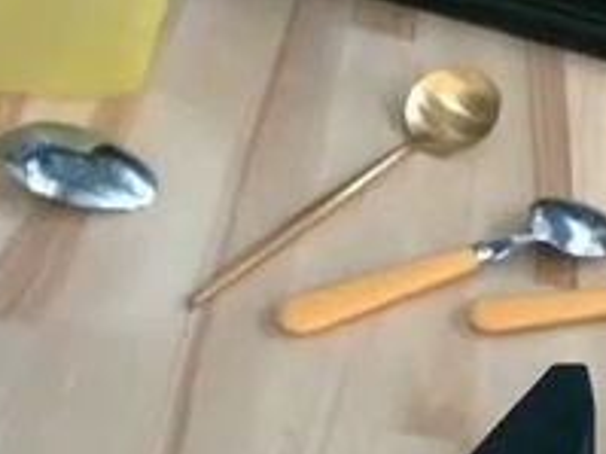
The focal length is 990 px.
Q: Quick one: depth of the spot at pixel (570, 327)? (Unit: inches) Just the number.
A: 17.6
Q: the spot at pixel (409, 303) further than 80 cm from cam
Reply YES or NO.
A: NO
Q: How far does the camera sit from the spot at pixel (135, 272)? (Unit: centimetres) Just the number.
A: 43.5
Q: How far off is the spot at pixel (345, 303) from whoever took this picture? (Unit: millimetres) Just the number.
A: 429
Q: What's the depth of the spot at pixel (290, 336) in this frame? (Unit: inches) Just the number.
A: 16.6
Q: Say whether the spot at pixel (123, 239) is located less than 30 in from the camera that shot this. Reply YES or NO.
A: YES
